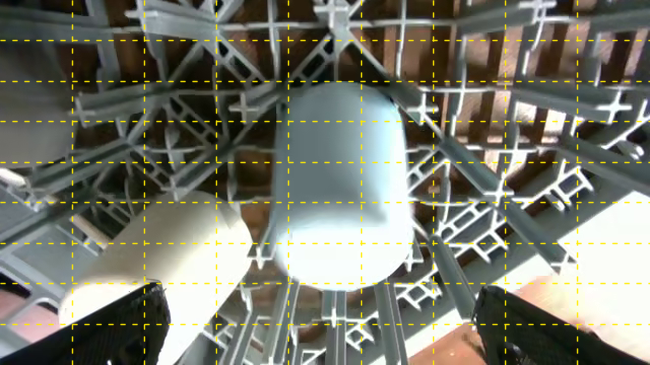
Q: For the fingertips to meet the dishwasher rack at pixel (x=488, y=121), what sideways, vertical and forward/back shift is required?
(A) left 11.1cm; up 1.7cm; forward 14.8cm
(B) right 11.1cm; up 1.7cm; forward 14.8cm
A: (B) right 11.1cm; up 1.7cm; forward 14.8cm
